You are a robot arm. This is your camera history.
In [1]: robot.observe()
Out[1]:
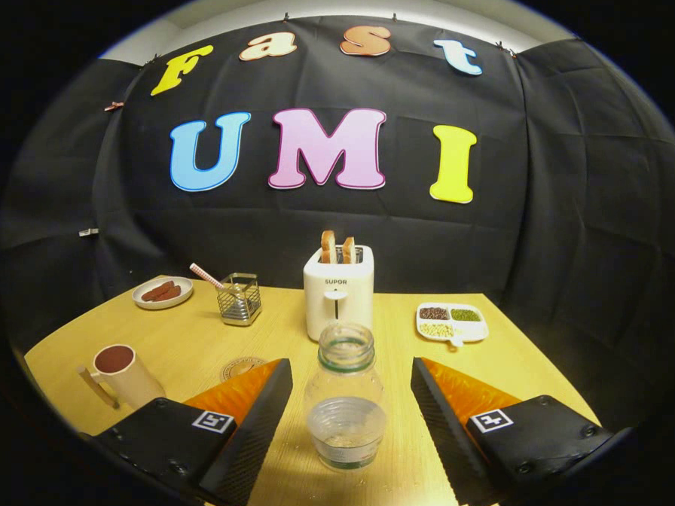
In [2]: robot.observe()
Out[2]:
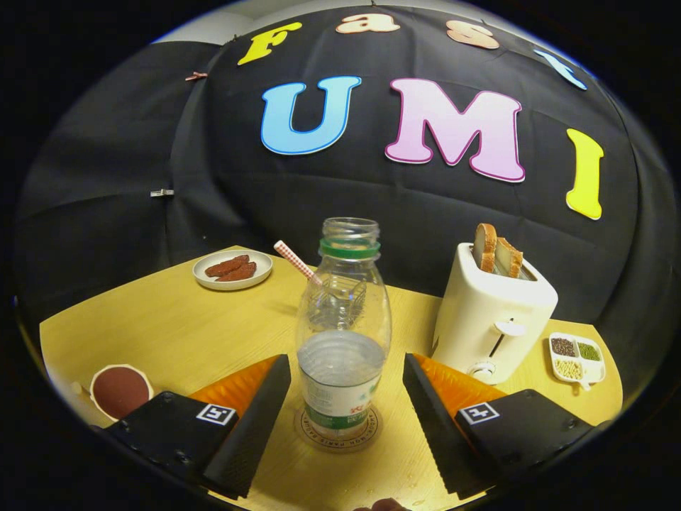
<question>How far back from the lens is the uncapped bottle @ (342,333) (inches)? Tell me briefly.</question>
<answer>Roughly 4.3 in from the viewpoint.</answer>
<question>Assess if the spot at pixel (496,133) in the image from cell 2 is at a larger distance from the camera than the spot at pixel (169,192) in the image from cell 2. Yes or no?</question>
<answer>No.</answer>
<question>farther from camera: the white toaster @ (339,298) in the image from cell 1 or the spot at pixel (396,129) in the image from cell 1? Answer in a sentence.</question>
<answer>That's the spot at pixel (396,129) in the image from cell 1.</answer>
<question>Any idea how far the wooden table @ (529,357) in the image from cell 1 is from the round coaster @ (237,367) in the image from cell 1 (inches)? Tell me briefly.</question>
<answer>About 20.6 in apart.</answer>
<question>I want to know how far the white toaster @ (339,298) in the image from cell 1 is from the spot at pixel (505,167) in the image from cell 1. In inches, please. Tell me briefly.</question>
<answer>About 30.8 in, straight-line.</answer>
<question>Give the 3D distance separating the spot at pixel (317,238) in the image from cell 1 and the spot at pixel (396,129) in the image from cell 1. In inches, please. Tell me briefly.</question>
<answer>roughly 18.3 in</answer>
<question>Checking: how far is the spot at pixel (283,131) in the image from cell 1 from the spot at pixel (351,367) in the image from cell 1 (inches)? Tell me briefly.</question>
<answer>Close to 30.1 in.</answer>
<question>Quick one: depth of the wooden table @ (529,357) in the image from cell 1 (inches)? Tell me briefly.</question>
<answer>About 12.3 in from the camera.</answer>
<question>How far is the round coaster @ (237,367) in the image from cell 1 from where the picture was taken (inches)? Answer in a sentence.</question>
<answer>Its depth is about 13.5 in.</answer>
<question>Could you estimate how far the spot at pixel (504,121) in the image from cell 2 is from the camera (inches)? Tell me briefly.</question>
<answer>Roughly 14.3 in.</answer>
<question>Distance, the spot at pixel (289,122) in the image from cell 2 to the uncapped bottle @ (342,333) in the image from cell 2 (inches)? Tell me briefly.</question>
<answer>About 27.2 in.</answer>
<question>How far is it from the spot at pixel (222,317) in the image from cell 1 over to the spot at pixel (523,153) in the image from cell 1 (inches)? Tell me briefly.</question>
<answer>Best guess: 44.4 in.</answer>
